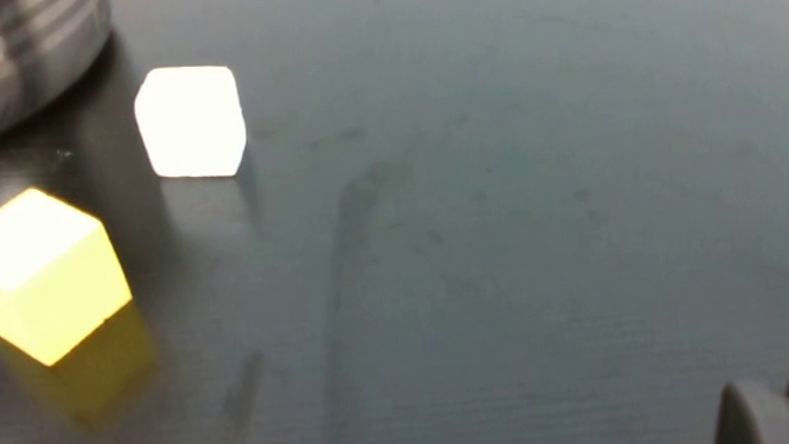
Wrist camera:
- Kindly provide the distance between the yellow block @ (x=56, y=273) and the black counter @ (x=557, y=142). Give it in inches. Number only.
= 8.6
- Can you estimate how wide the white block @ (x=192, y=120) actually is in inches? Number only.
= 1.8
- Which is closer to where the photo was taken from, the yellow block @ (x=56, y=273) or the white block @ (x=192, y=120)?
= yellow block
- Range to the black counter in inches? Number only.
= 15.4
